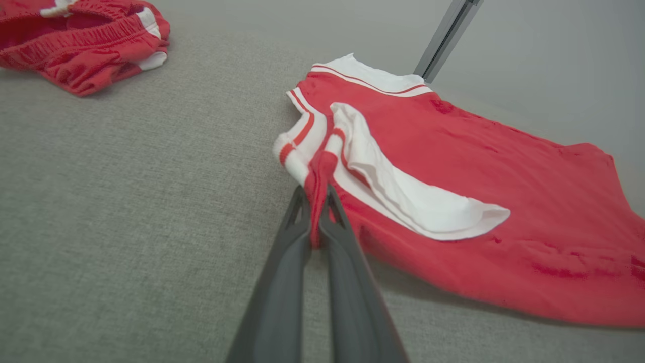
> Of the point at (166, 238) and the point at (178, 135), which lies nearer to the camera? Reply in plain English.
Closer: the point at (166, 238)
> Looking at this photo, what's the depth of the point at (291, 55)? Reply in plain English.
Somewhere near 326 mm.
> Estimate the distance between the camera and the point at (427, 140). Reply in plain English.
Its depth is about 253 mm.
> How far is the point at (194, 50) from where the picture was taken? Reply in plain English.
Depth: 272 mm.
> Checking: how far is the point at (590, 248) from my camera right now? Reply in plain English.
That's 208 mm.
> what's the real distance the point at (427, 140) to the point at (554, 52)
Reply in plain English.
roughly 664 mm
